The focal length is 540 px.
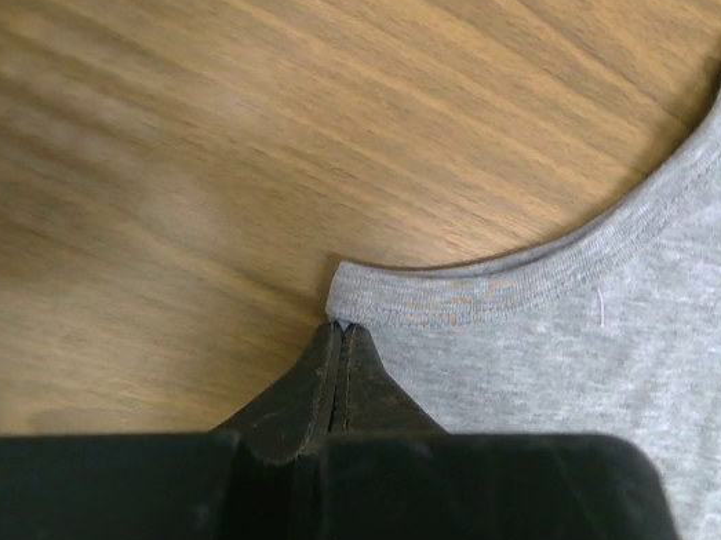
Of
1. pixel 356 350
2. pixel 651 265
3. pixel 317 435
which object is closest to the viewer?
pixel 317 435

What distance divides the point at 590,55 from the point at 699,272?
0.246 ft

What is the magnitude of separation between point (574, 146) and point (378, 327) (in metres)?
0.076

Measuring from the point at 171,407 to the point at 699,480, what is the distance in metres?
0.174

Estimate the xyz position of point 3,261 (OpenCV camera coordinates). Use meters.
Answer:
(-0.090, -0.002, 0.135)

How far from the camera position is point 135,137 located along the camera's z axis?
136 millimetres

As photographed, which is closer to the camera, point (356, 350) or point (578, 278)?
point (356, 350)

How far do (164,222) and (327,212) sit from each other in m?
0.042

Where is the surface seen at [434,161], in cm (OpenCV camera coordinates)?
(2.0, -3.0, 14.9)

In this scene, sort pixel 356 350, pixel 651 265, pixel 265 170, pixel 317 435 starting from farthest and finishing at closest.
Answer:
1. pixel 651 265
2. pixel 265 170
3. pixel 356 350
4. pixel 317 435

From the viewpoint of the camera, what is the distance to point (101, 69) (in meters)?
0.132

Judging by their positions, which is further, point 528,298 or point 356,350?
point 528,298

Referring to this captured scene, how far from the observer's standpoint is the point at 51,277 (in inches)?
5.43

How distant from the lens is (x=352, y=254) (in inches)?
5.88

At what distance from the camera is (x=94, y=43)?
0.131 m

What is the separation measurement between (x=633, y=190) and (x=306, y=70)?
0.101 m

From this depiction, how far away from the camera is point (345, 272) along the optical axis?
149 millimetres

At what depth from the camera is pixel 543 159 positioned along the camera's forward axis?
153 millimetres

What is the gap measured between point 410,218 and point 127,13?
0.087m

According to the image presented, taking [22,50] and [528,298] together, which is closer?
[22,50]

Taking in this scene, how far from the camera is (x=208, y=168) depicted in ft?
0.458

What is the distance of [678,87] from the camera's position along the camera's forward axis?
0.512 feet

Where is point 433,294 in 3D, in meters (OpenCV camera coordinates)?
(0.021, 0.007, 0.154)
